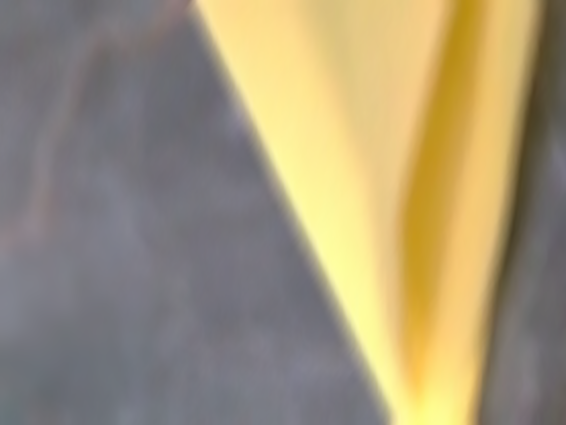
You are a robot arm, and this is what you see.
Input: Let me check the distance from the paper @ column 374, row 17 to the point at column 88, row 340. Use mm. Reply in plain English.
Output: That's roughly 95 mm.
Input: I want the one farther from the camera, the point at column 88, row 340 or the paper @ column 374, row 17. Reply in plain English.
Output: The point at column 88, row 340 is farther.
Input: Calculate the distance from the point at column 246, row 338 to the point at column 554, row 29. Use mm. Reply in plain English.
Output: ~71 mm
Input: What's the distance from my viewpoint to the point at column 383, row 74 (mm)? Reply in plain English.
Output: Estimated at 105 mm.
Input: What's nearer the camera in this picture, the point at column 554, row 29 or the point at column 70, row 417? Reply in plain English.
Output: Should be the point at column 554, row 29.
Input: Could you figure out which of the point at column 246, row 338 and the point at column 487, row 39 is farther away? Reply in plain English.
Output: I'd go with the point at column 246, row 338.
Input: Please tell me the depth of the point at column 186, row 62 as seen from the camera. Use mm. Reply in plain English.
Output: 147 mm.
